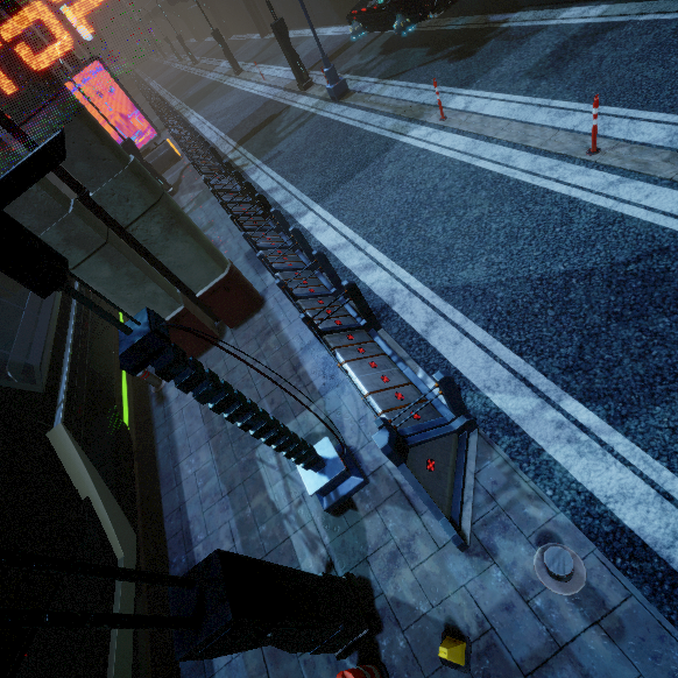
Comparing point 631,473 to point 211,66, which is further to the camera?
point 211,66

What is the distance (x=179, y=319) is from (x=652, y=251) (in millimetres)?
8133

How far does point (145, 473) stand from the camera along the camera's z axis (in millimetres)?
8682

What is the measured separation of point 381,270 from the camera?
7.50 meters

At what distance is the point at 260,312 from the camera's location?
8524mm

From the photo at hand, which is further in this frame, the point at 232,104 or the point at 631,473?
the point at 232,104

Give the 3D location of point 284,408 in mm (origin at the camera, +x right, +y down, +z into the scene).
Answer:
(-951, 1231, 6522)

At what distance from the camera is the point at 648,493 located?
12.2 ft

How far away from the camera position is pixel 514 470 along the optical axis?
436 centimetres

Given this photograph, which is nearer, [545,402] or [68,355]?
[545,402]

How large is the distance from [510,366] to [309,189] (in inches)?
323

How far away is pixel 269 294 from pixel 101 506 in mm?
5205

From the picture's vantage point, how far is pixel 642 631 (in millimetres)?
3178

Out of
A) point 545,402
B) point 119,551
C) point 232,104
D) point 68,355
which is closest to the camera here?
point 545,402

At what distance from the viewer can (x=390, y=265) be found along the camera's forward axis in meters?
7.48

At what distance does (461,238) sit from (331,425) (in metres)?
4.21

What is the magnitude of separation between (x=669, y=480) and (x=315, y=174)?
10.8m

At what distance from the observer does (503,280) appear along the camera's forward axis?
6.04 metres

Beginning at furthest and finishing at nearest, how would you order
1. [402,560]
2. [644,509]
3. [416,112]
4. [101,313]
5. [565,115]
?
1. [416,112]
2. [565,115]
3. [402,560]
4. [644,509]
5. [101,313]

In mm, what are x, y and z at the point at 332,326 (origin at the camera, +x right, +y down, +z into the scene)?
(-104, -190, 6154)

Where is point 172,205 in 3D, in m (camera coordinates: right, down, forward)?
(-2.97, -2.37, 6.75)

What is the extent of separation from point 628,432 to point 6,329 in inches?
544

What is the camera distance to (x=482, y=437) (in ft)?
15.6
